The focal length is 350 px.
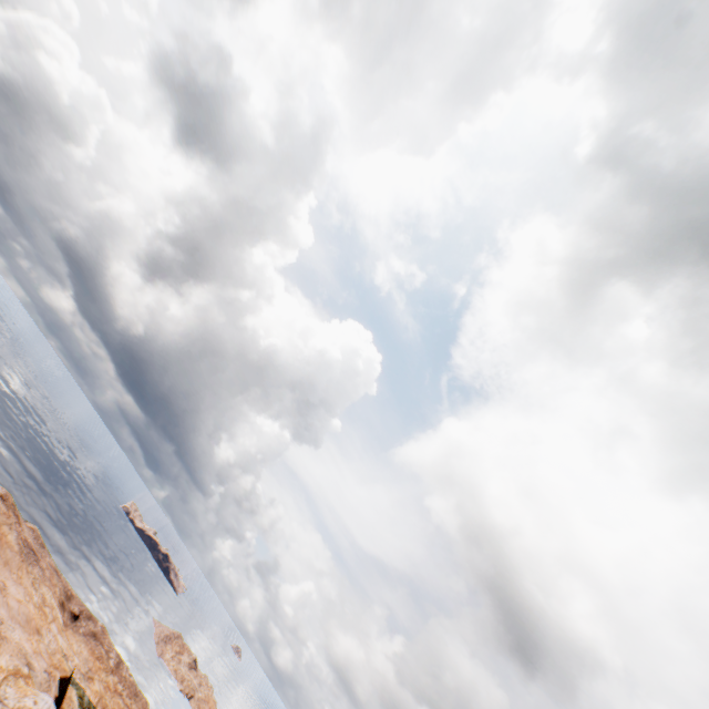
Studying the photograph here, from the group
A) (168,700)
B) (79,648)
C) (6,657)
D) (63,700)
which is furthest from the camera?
(168,700)

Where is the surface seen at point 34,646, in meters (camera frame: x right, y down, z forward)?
(-21.93, 20.03, 24.33)

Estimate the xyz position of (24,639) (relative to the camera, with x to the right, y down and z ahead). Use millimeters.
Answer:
(-21964, 19011, 23625)

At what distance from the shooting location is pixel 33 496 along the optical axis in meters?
71.6

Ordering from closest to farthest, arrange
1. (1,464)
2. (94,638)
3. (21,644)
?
(21,644) → (94,638) → (1,464)

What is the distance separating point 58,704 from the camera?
82.6 ft

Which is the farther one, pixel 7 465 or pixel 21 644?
pixel 7 465

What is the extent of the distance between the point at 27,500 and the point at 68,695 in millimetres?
55349

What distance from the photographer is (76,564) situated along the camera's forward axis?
2822 inches

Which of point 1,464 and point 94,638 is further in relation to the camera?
point 1,464

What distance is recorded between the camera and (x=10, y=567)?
26.1m

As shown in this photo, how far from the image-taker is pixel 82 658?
3506 cm

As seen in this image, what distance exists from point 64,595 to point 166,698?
2384 inches

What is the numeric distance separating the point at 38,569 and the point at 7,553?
5.92 meters

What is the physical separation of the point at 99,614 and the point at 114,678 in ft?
128

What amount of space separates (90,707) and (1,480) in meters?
50.0

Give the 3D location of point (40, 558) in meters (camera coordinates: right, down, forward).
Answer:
(-29.10, 18.94, 32.84)

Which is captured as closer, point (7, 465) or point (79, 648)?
point (79, 648)

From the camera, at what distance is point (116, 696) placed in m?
37.6

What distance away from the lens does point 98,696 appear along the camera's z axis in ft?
113

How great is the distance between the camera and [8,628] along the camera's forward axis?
73.9ft

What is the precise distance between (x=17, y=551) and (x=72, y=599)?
609 inches

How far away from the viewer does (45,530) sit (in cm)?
6762
